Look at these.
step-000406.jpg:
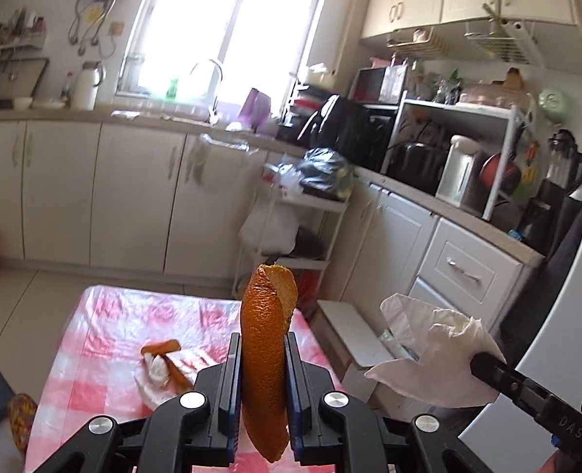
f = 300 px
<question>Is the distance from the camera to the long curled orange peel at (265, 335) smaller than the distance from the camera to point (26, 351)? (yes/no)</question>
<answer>yes</answer>
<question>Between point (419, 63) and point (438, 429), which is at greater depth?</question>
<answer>point (419, 63)</answer>
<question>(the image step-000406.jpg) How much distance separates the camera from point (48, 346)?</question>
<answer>77.0 cm</answer>
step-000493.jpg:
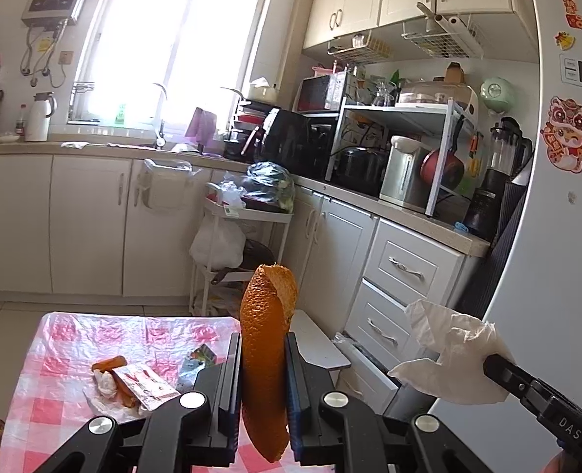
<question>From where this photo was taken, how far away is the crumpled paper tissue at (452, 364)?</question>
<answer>19.8 cm</answer>
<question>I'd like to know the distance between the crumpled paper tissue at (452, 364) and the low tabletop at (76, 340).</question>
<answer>64.7 cm</answer>
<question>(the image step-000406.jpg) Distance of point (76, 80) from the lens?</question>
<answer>116.8 cm</answer>
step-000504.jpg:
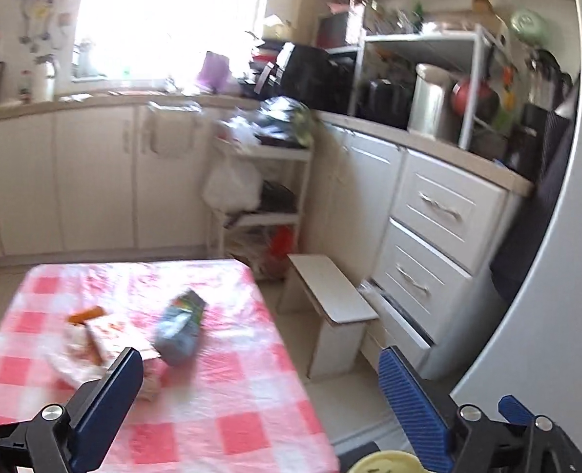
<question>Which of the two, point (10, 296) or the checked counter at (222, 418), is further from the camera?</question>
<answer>point (10, 296)</answer>
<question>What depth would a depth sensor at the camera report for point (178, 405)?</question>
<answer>31.9 cm</answer>
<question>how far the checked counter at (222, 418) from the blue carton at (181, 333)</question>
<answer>13.2 cm</answer>
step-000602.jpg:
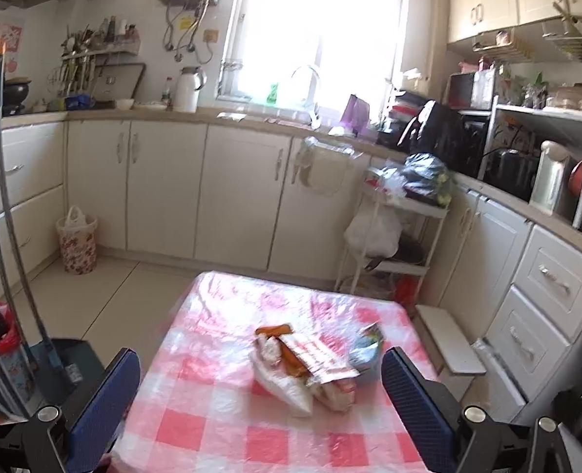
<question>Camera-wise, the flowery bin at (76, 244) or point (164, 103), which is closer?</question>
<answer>the flowery bin at (76, 244)</answer>
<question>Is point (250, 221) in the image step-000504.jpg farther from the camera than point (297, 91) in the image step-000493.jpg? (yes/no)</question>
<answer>no</answer>
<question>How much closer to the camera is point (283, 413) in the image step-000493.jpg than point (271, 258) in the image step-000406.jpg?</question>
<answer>111.1 cm</answer>
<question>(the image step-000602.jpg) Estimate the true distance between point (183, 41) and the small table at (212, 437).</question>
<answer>197.2 cm</answer>
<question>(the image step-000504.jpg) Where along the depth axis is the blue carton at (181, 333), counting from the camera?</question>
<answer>38.1 cm</answer>
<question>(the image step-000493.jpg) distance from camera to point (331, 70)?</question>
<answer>166.8 cm</answer>
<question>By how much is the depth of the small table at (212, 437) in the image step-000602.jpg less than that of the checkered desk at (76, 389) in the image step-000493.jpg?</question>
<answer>6.6 cm</answer>
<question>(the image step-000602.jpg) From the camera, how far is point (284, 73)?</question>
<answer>171.8 cm</answer>
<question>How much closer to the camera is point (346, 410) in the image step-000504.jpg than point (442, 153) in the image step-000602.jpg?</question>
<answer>52.2 cm</answer>
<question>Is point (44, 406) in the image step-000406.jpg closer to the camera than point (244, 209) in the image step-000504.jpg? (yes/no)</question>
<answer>yes</answer>
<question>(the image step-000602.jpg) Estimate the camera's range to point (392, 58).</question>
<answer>170.0 cm</answer>
